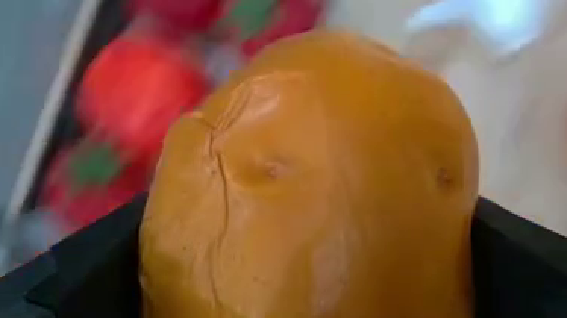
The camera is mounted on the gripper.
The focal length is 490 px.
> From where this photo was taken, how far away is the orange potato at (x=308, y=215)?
7.7cm
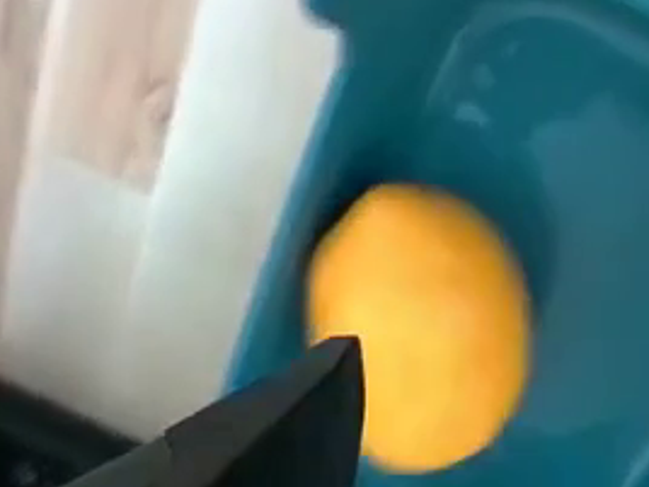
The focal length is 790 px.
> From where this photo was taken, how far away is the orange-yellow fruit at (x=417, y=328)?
18.7cm
